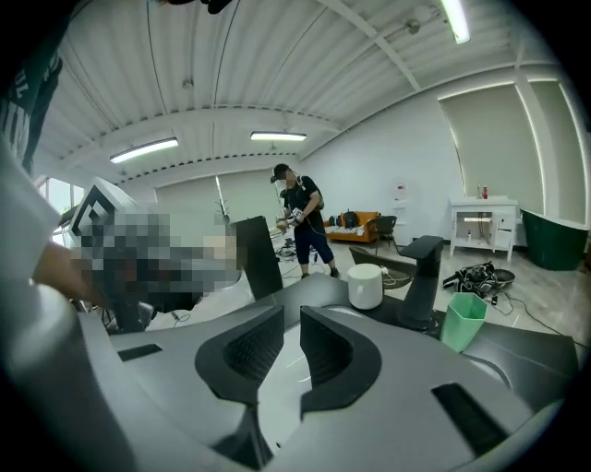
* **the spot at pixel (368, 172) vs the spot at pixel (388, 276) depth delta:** 1.70 m.
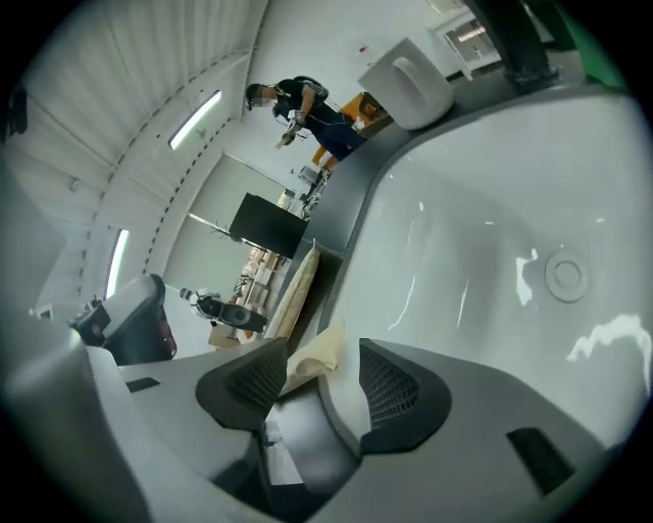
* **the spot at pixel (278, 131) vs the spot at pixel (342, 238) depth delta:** 2.89 m.
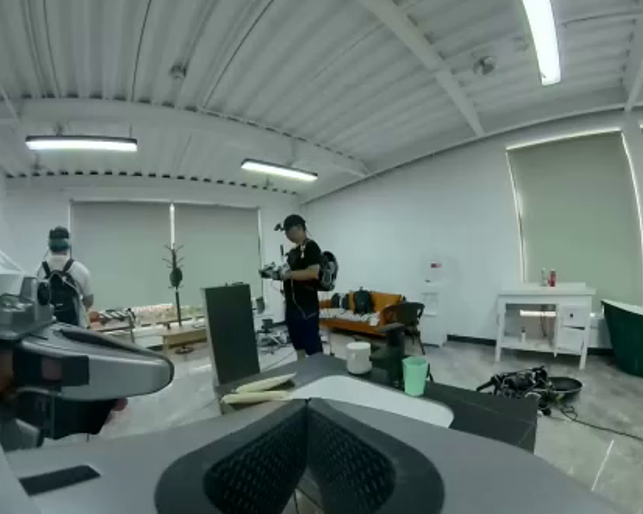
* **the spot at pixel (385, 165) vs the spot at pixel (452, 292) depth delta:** 0.61 m.
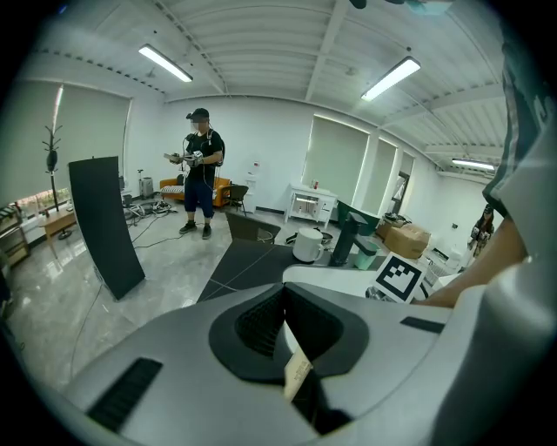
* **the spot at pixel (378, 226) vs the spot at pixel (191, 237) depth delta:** 1.43 m.
